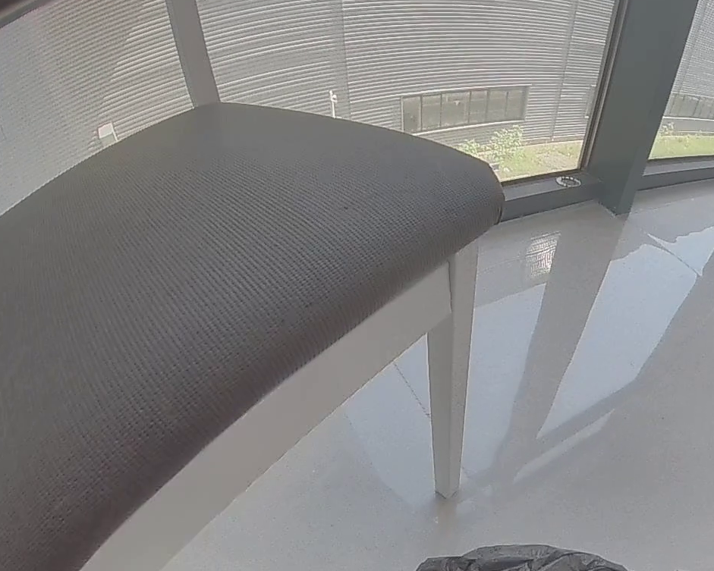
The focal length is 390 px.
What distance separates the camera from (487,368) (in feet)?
2.064

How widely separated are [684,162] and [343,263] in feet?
5.205

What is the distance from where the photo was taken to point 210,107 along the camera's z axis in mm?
385

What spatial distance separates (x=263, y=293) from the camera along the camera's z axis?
14.5 cm

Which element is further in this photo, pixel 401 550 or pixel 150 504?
pixel 401 550

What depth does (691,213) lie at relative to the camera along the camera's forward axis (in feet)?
3.182

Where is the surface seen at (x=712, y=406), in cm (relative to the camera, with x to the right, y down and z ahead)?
(61.9, 18.4, 48.4)

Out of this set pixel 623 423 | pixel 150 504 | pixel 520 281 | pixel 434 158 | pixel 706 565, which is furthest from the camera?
pixel 520 281

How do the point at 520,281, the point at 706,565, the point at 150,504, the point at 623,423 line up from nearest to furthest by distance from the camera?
the point at 150,504 < the point at 706,565 < the point at 623,423 < the point at 520,281

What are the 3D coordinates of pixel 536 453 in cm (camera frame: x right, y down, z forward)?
(25.7, 24.2, 49.5)

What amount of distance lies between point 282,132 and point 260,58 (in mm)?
503

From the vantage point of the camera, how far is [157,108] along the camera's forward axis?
25.27 inches

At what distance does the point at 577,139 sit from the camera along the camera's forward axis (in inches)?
39.05

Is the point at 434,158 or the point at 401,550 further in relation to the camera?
the point at 401,550

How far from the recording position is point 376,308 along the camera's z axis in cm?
16.5

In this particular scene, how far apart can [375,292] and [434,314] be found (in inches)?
3.66

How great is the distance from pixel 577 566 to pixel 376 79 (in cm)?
82.2

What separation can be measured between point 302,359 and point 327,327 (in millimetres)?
15

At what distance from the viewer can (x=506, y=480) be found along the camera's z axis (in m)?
0.473

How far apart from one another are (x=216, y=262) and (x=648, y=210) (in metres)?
1.244

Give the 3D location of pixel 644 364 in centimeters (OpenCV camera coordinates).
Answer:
(51.7, 12.2, 57.9)

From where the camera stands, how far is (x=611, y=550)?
0.361 m

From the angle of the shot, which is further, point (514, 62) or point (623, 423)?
point (514, 62)
